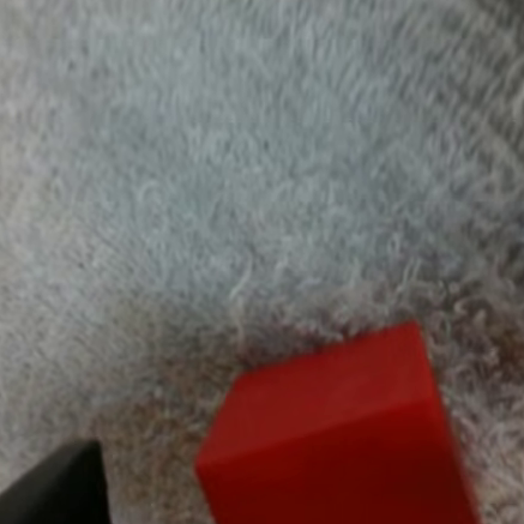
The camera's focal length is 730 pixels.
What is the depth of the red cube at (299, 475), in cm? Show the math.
Real size: about 3.7 cm
Edge pixels: (208, 503), (448, 431)
Apparent size = sqrt((448 - 208)^2 + (503 - 431)^2) = 251 px
Distance = focal length * real size / apparent size = 730 * 3.7 / 251 = 10.8 cm
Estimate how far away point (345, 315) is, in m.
0.142
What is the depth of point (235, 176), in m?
0.136
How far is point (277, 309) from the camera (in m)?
0.142
